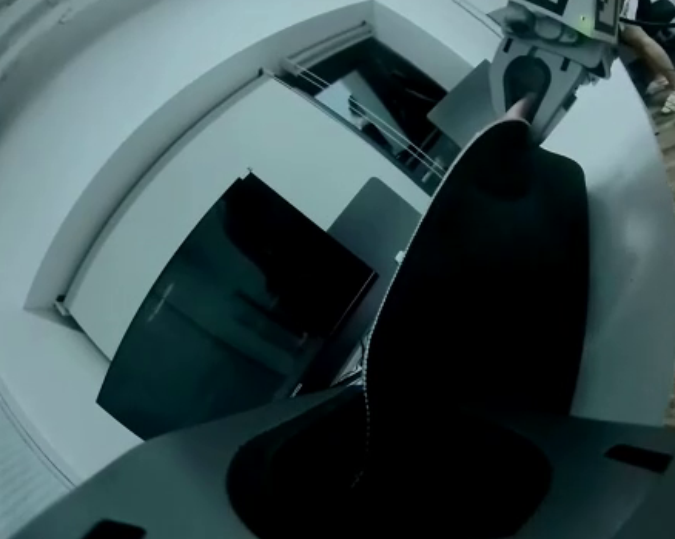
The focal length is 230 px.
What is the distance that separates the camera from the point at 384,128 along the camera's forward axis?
1206mm

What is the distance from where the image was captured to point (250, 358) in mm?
455

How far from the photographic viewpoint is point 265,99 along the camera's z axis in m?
0.880

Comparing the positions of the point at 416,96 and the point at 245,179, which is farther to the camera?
the point at 416,96

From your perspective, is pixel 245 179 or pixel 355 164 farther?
pixel 355 164

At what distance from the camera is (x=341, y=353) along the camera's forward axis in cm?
59.9

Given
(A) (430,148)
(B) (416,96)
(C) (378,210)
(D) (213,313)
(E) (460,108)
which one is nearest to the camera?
(D) (213,313)

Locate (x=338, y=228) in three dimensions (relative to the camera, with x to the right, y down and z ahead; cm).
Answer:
(0.0, -11.0, 62.9)

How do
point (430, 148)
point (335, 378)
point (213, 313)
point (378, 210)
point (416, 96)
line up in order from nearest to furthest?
1. point (213, 313)
2. point (335, 378)
3. point (378, 210)
4. point (430, 148)
5. point (416, 96)

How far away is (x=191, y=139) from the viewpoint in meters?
0.810

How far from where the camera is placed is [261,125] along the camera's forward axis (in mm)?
858

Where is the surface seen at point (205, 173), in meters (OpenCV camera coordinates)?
(-0.493, -0.348, 0.799)

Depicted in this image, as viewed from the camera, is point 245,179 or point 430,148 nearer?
point 245,179

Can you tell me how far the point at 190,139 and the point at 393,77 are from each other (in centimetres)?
132.1

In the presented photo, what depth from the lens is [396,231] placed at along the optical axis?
656 millimetres

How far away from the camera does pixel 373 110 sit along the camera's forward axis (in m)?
1.294

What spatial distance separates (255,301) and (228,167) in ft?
2.000

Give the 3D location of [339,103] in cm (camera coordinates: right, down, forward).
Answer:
(-2.2, -92.1, 115.3)

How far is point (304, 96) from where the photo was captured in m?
0.910

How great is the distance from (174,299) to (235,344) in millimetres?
148

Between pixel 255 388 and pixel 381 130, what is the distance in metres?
1.346

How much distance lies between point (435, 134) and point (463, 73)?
43.0 centimetres

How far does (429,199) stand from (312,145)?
1.765 feet
